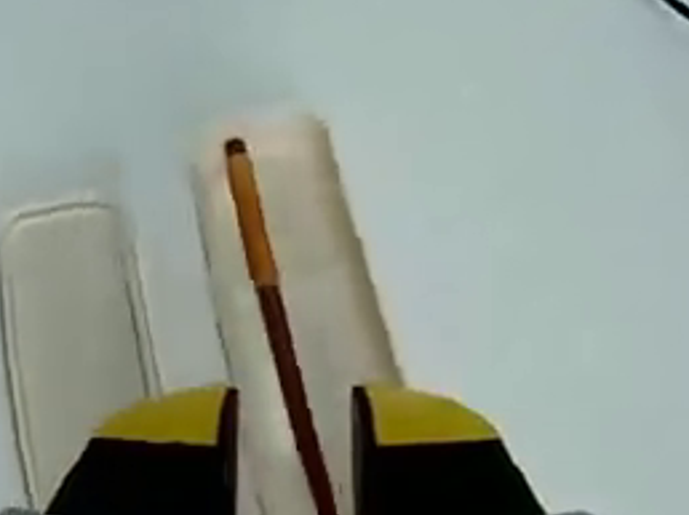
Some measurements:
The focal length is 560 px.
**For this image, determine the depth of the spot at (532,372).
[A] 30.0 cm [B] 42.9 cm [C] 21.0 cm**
C

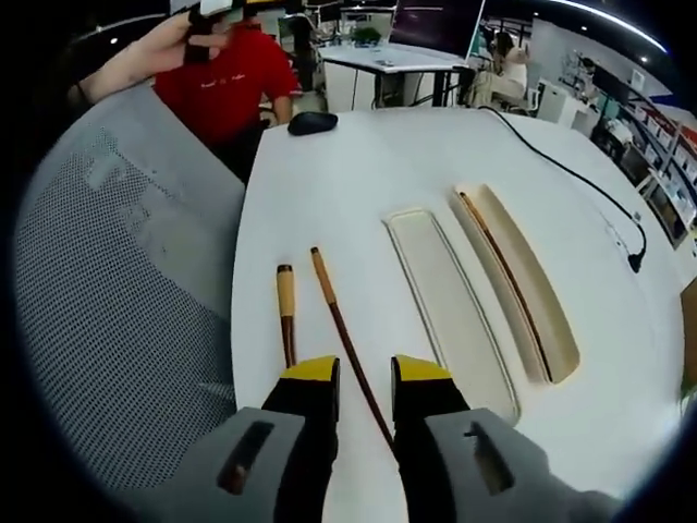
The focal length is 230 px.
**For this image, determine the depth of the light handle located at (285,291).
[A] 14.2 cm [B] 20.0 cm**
B

